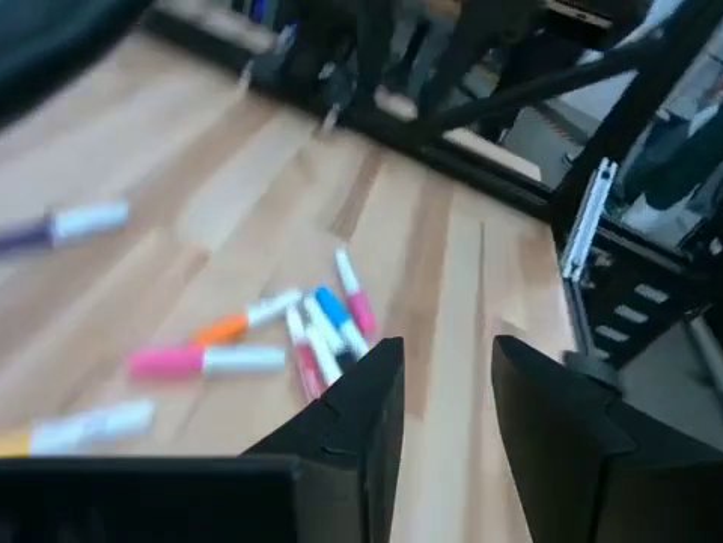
What's the spacing between the jaw tips and the purple marker located at 71,225? roughly 305mm
Is the orange cap located at 229,329 less than 460mm away from the gripper tips or not? yes
